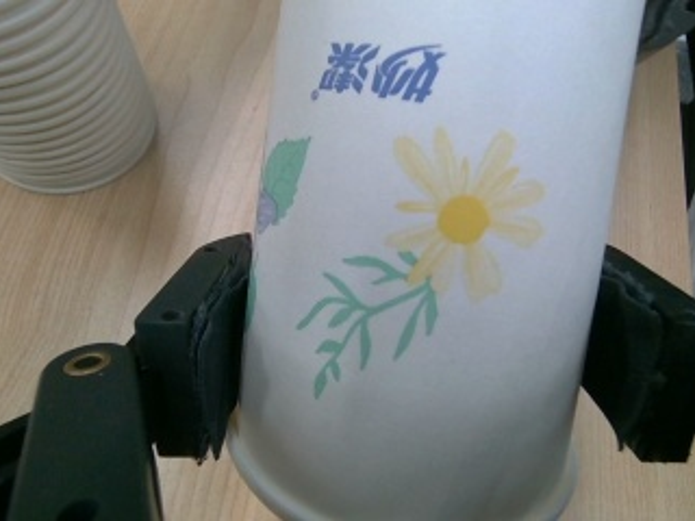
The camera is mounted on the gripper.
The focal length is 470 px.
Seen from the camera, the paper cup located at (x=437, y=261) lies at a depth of 63 mm.
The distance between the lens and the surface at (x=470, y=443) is 67 mm.
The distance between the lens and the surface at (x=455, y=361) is 64 mm.
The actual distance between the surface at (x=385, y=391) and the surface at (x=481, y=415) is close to 14 mm.
